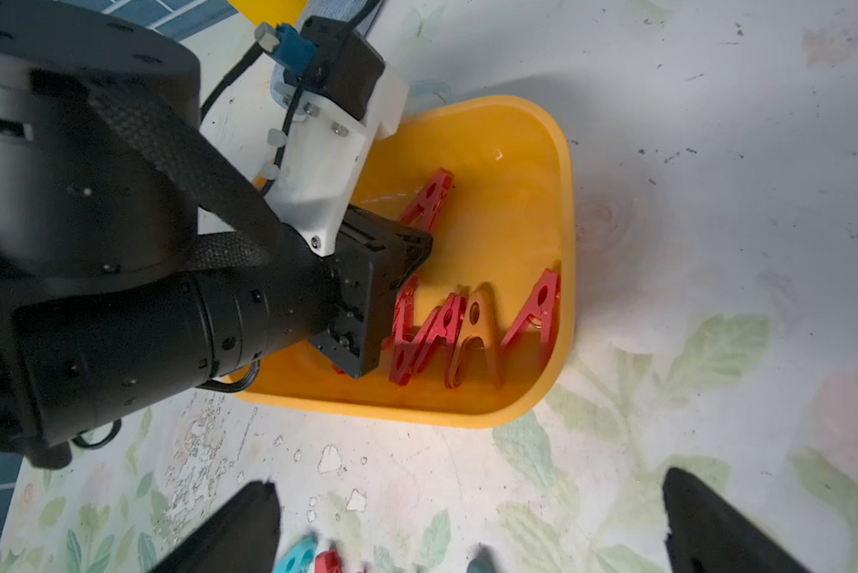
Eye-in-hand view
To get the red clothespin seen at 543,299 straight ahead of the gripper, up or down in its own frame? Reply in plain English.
It's down in the gripper's frame.

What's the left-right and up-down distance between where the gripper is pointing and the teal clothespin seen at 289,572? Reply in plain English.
Translate 11.7 cm left and 21.0 cm down.

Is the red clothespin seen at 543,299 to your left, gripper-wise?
no

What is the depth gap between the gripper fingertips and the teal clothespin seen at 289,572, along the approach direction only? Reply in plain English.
About 9.4 cm, forward only.

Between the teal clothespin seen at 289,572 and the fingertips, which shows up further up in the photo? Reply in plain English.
The fingertips are further up in the photo.

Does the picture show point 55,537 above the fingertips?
No.

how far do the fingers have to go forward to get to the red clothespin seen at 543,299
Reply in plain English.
Roughly 14.7 cm.

